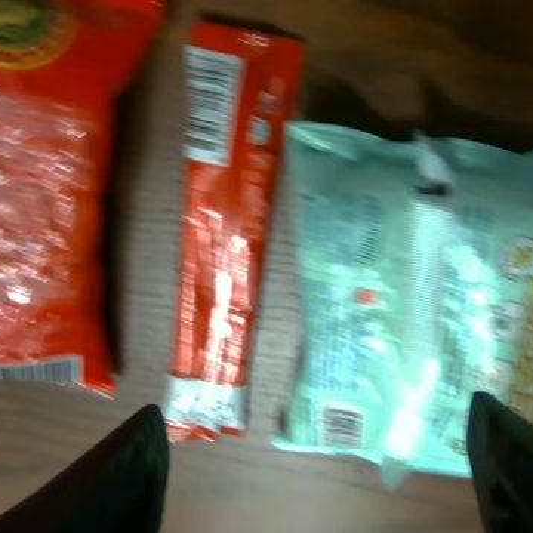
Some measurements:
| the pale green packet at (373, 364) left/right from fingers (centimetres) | 2 right |
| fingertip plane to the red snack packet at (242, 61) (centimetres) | 8 |
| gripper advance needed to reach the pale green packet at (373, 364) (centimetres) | 5 |
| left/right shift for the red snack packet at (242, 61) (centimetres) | 2 left |
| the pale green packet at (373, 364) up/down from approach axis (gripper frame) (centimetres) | 2 down |
